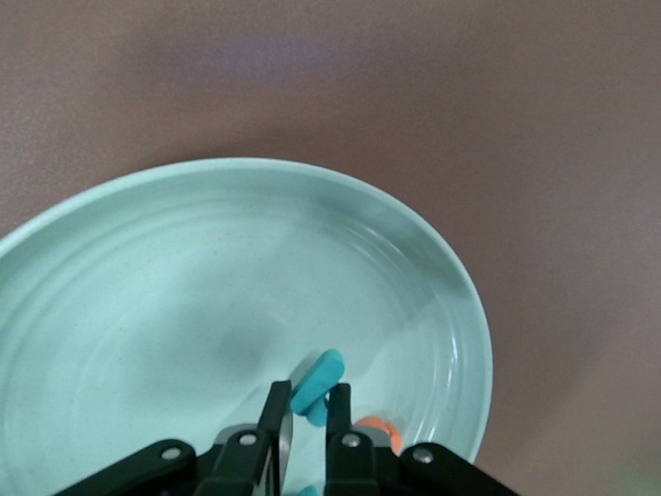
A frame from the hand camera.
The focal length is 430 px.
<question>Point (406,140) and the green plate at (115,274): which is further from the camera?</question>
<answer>point (406,140)</answer>
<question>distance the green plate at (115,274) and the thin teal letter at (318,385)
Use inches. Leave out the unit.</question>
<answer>3.0</answer>
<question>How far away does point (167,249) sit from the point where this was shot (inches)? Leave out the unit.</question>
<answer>5.6</answer>
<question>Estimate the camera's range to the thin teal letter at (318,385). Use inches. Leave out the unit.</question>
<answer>5.8</answer>
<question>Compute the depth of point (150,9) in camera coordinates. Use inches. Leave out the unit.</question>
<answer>5.1</answer>
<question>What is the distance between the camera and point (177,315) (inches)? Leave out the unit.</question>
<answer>6.0</answer>
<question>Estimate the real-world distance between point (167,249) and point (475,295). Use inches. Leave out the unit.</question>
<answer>4.3</answer>
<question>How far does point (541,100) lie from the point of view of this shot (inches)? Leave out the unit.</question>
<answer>6.9</answer>
